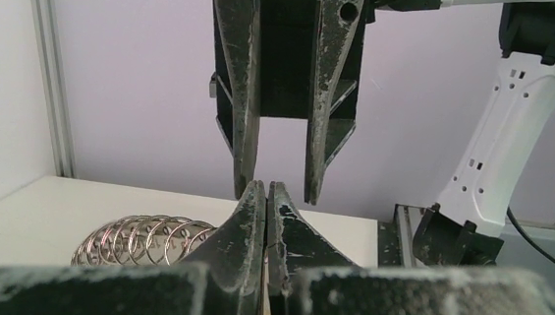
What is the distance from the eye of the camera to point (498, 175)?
0.445 metres

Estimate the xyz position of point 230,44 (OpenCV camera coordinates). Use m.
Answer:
(-0.020, -0.047, 0.175)

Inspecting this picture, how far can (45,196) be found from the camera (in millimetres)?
824

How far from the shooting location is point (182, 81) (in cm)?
83.4

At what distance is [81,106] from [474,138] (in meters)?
0.777

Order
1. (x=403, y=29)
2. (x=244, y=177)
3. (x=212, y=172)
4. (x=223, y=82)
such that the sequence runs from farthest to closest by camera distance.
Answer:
(x=212, y=172), (x=403, y=29), (x=223, y=82), (x=244, y=177)

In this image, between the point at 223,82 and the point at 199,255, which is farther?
the point at 223,82

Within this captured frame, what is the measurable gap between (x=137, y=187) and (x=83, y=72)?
0.270m

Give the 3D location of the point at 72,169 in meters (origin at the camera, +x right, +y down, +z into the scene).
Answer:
(-0.465, 0.027, 0.952)

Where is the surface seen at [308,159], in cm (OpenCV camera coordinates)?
(1.2, 0.1, 15.9)

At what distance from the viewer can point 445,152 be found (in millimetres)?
779

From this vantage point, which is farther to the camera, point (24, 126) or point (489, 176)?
point (24, 126)

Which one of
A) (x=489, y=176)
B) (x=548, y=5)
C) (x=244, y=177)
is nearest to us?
(x=244, y=177)

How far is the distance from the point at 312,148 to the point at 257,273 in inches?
3.43

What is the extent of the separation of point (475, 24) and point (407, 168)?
278 millimetres

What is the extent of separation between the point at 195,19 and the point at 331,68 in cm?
68.2

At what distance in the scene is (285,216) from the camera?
0.363 ft

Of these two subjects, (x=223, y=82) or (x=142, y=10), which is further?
(x=142, y=10)

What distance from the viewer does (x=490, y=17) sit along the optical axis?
68.7 cm

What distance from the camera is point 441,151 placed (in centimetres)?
77.9

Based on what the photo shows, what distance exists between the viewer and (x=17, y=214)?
29.76 inches

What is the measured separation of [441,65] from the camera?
0.727 metres

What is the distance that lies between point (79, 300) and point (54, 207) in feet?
2.794
